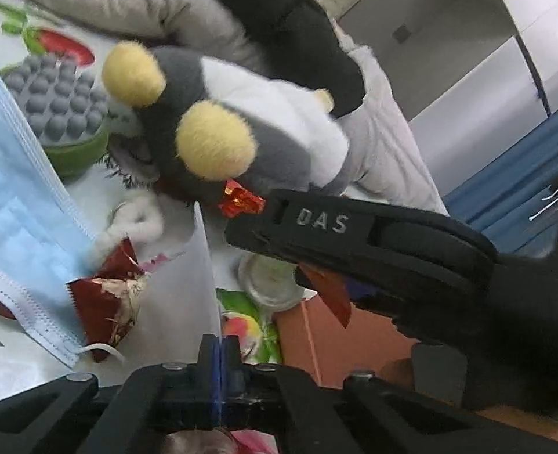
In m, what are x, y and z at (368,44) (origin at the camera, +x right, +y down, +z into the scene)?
(0.488, -0.948, 2.108)

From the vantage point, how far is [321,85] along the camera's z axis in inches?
22.01

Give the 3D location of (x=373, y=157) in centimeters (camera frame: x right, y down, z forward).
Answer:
(17.0, -12.4, 76.4)

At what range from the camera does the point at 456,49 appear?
192.2 centimetres

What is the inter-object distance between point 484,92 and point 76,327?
219.9 centimetres

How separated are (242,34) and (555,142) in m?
2.357

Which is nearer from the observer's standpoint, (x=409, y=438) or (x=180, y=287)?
(x=409, y=438)

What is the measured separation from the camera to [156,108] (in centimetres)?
33.6

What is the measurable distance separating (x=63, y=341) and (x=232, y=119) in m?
0.180

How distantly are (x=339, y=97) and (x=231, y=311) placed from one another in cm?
38.0

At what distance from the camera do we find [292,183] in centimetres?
35.2

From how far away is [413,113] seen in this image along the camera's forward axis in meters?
2.009

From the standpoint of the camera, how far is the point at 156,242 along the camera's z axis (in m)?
0.324

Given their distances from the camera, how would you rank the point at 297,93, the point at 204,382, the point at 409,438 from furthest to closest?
the point at 297,93, the point at 204,382, the point at 409,438

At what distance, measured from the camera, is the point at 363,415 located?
8.3 cm

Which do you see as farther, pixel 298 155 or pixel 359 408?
pixel 298 155

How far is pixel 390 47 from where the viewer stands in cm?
216.3

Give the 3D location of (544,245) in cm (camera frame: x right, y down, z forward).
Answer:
(150.8, 8.6, 212.5)

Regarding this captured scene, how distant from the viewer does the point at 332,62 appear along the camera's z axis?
553 mm

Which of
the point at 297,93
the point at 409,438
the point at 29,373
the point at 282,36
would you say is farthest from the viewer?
the point at 282,36

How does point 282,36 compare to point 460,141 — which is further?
point 460,141

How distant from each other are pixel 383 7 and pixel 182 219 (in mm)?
2038

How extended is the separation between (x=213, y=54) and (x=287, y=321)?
34.7cm
